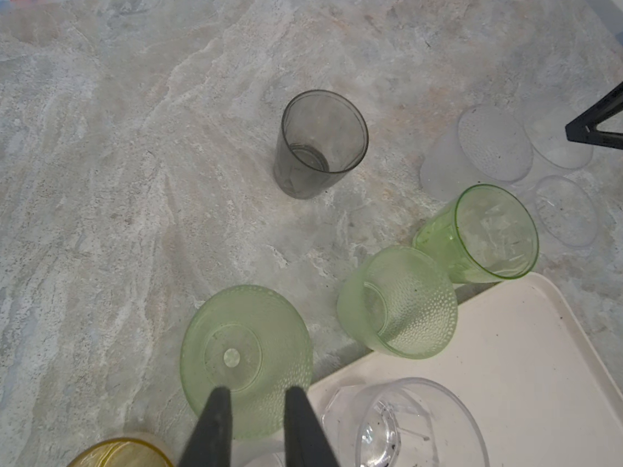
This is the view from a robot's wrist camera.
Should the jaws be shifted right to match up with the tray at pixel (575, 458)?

Yes

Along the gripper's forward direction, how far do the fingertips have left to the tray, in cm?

12 centimetres

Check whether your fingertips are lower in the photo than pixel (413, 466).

No

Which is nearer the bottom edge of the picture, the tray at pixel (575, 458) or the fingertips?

The tray at pixel (575, 458)

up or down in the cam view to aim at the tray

Down

